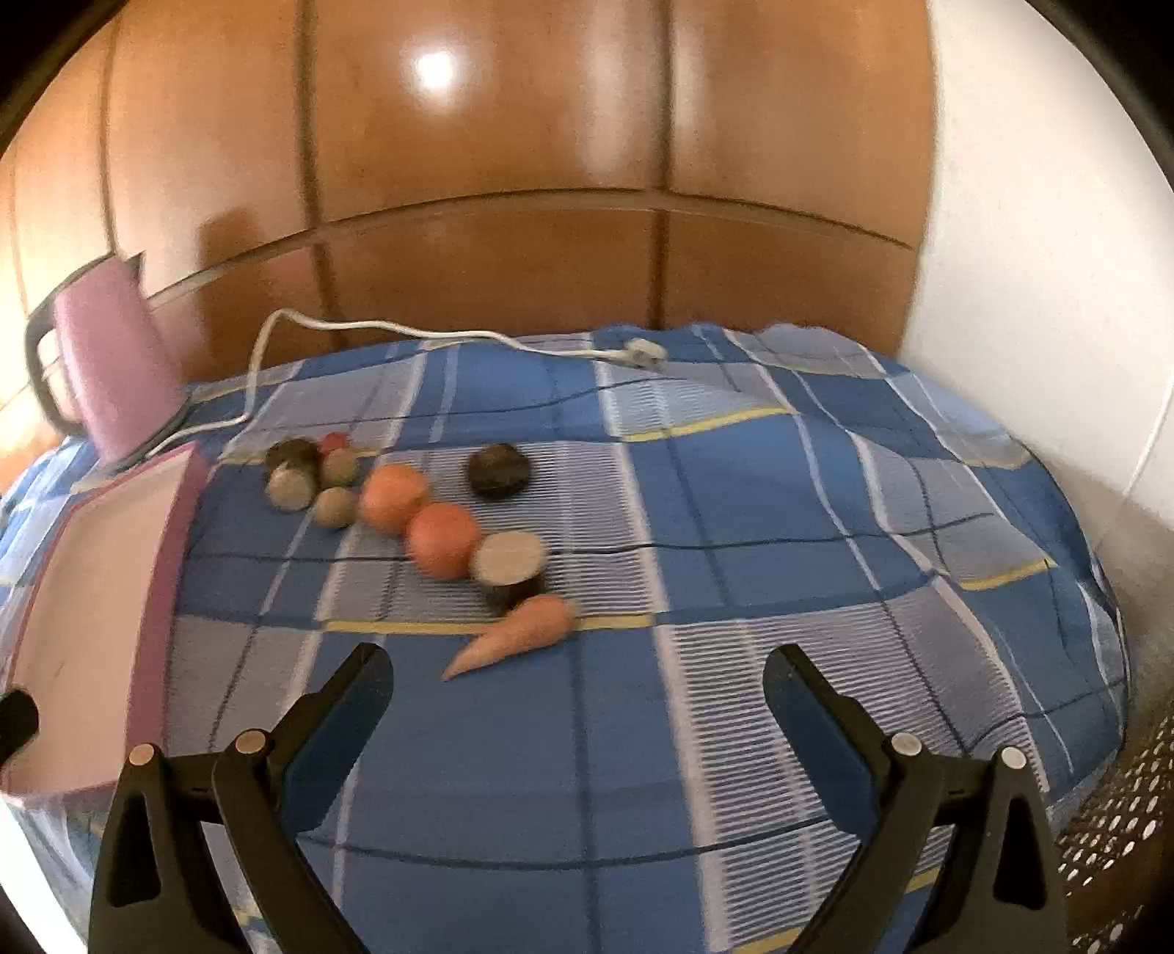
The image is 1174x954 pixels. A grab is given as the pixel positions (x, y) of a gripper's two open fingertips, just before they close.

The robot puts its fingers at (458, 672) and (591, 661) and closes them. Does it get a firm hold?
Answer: No

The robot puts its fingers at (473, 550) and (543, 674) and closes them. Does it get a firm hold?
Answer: No

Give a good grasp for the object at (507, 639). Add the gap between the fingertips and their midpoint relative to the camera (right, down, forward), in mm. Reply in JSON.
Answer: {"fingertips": [[453, 603], [597, 620]], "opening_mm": 67, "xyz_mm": [-25, 45, 200]}

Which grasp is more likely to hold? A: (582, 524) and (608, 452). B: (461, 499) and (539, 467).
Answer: B

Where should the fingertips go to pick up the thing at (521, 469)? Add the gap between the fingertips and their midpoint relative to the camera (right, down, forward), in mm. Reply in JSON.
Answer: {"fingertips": [[449, 488], [550, 473]], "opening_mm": 64, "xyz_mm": [-48, -20, 277]}

